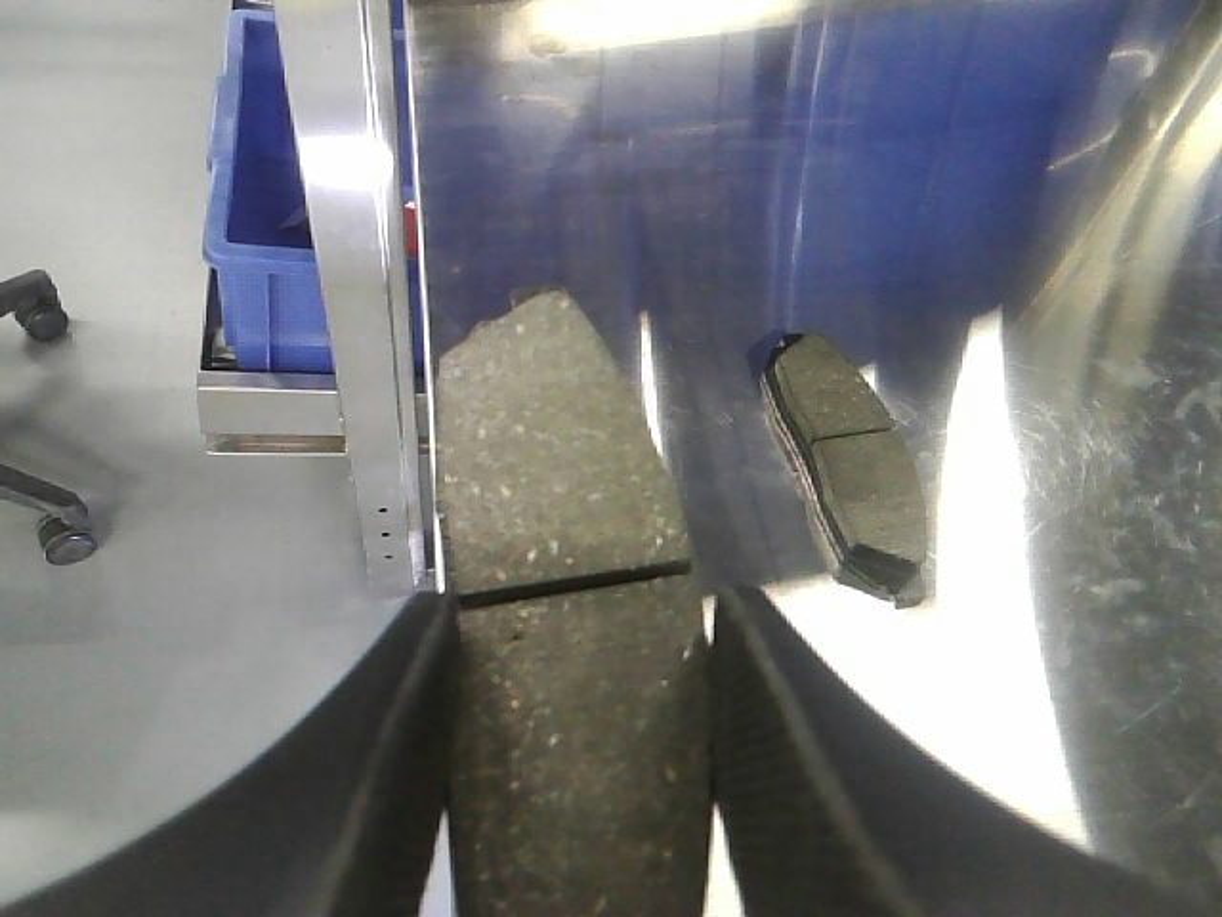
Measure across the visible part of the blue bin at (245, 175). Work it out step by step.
Actual span ≈ 30.9 cm
Edges: (225, 56), (280, 370)
Span in the image = sqrt((280 - 225)^2 + (370 - 56)^2) = 319 px
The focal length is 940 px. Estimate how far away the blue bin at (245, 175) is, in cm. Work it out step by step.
Distance = focal length * actual span / span in the image = 940 * 30.9 / 319 = 91.1 cm
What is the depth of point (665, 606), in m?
0.106
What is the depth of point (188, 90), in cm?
153.7
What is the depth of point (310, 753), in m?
0.082
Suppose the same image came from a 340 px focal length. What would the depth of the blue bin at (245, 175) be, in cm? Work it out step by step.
Distance = focal length * actual span / span in the image = 340 * 30.9 / 319 = 32.9 cm
